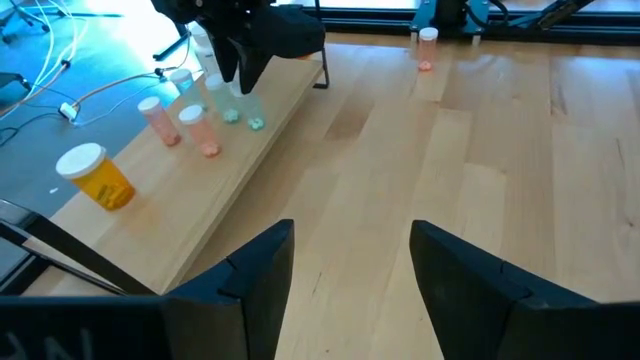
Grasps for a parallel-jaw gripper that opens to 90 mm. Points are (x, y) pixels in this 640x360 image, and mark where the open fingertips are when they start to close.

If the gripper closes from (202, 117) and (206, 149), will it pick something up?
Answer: Yes

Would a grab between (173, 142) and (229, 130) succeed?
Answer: Yes

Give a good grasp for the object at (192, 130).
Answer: [[182, 142], [220, 124]]

